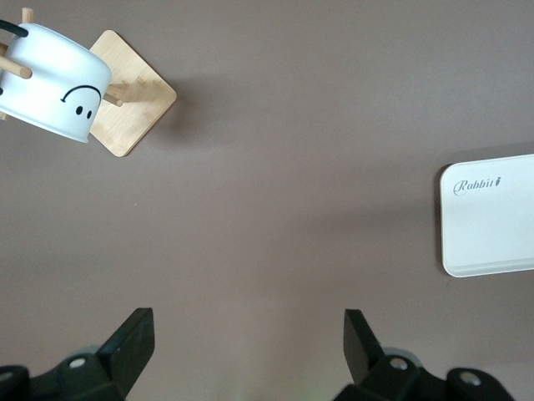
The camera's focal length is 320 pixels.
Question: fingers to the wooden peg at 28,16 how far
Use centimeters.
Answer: About 39.7 cm

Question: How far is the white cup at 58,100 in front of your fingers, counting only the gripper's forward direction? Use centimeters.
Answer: About 15.5 cm

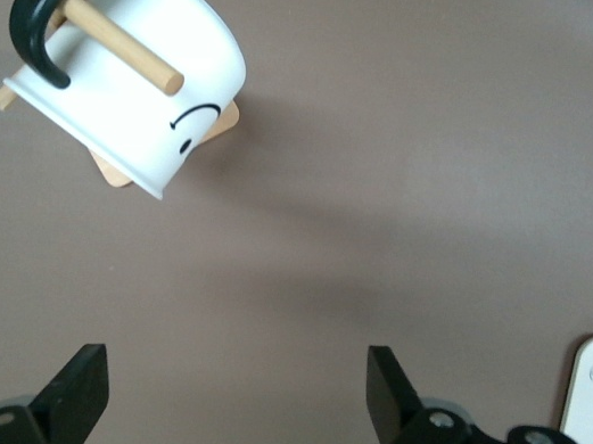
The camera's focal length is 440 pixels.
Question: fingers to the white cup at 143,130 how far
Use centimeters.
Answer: About 11.2 cm

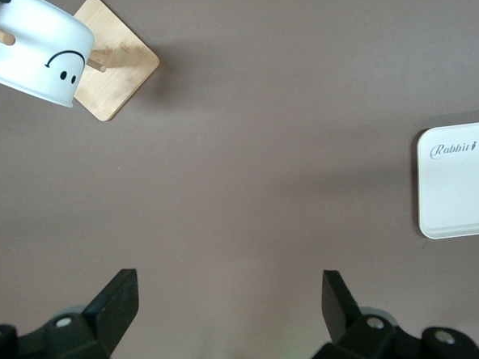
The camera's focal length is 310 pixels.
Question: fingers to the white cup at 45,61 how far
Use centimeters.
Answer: About 28.5 cm

